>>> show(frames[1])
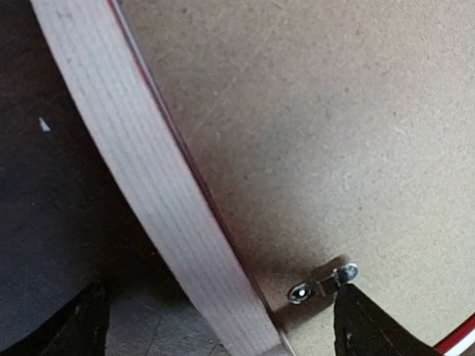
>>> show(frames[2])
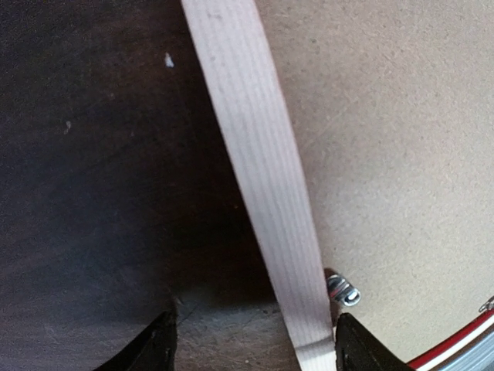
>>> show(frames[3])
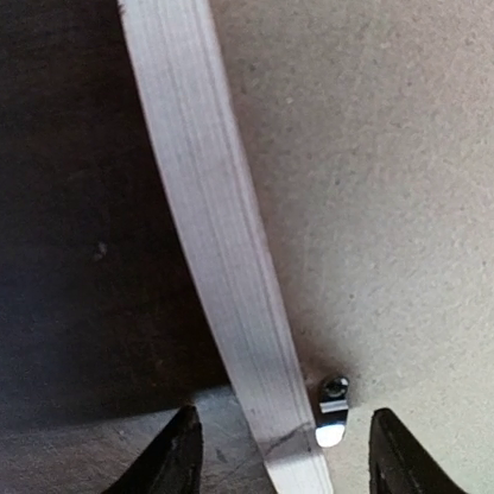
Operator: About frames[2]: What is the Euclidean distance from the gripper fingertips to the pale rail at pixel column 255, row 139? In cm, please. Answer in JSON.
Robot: {"value_cm": 7.2}
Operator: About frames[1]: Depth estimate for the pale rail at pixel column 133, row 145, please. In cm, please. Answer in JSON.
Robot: {"value_cm": 7.4}
